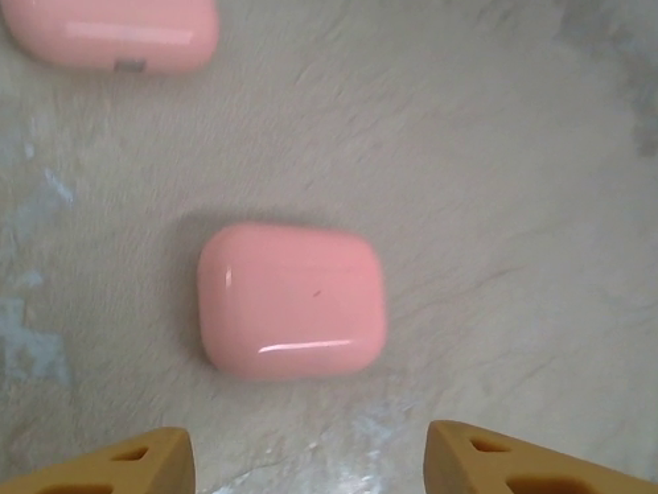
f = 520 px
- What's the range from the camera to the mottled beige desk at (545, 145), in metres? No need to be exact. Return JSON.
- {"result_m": 0.27}
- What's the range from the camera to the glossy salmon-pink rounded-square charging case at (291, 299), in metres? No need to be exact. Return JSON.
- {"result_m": 0.14}
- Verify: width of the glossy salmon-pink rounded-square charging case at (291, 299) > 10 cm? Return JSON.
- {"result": false}
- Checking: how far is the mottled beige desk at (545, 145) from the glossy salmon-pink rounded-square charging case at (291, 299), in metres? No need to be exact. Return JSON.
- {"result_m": 0.19}
